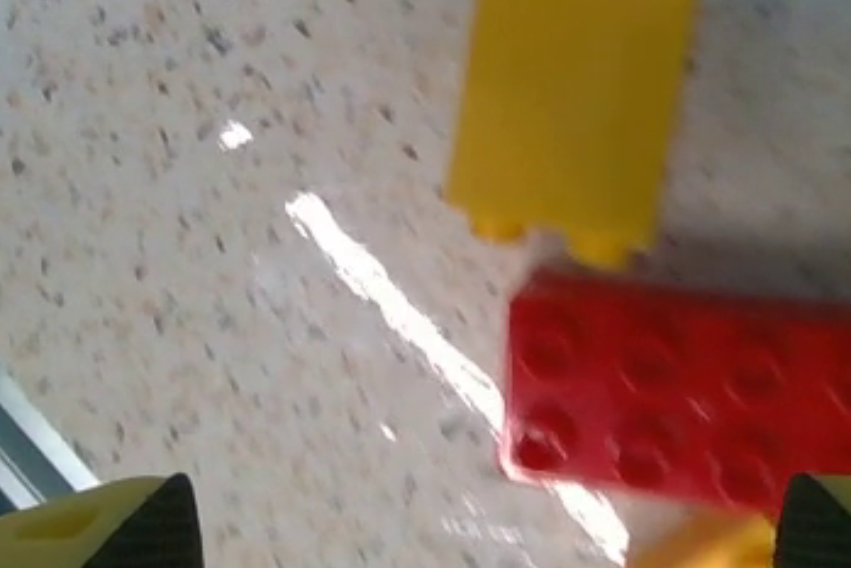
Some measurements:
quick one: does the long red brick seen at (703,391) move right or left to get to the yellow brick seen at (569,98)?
Left
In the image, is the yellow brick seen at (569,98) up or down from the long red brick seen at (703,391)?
Up
